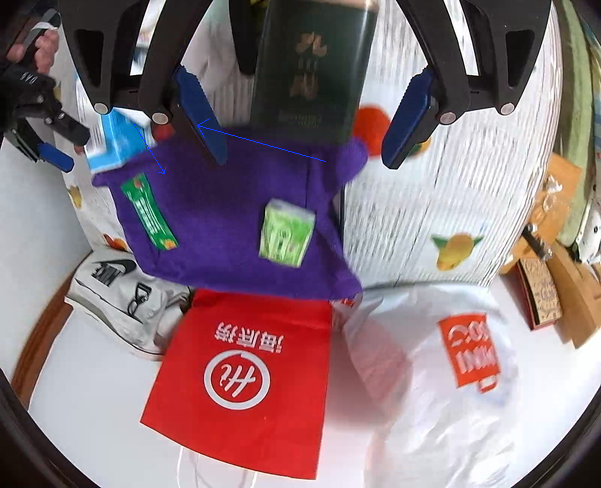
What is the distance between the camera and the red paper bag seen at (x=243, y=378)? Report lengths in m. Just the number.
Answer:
0.236
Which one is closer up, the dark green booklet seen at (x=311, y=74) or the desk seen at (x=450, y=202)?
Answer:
dark green booklet
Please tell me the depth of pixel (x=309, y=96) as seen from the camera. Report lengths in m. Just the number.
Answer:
0.141
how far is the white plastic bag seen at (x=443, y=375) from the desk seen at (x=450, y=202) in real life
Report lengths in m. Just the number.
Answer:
0.188
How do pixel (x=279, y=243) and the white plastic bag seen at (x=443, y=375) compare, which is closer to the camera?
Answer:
white plastic bag seen at (x=443, y=375)
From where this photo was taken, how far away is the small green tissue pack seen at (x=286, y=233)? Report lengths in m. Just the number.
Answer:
0.245
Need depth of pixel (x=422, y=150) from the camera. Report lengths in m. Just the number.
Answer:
0.204
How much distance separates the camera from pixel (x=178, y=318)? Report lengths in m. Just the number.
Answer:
0.330
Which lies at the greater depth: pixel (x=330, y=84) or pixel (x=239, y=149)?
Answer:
pixel (x=239, y=149)
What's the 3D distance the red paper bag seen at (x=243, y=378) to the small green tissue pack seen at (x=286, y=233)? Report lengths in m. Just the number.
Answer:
0.191
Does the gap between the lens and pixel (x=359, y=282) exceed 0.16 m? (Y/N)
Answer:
Y
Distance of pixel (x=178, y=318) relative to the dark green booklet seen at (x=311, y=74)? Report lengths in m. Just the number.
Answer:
0.393
